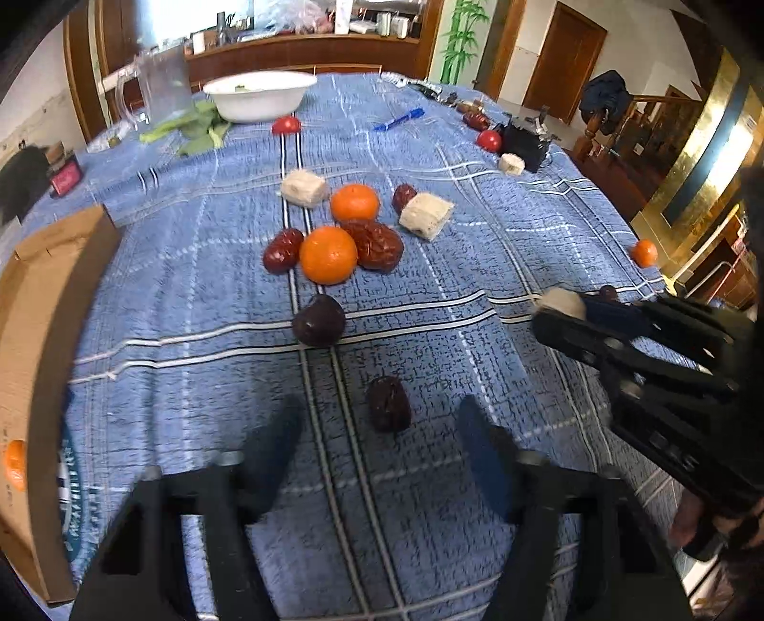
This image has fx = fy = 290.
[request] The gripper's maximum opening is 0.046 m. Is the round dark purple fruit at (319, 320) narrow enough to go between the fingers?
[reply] yes
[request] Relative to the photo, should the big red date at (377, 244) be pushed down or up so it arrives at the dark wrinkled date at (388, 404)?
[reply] down
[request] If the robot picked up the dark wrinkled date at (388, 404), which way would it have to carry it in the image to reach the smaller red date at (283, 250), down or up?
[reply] up
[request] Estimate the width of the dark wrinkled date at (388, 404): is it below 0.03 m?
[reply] yes
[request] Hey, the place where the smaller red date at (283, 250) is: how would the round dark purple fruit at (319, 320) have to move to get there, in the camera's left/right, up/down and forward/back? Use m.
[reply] left 0.03 m / up 0.04 m / forward 0.02 m
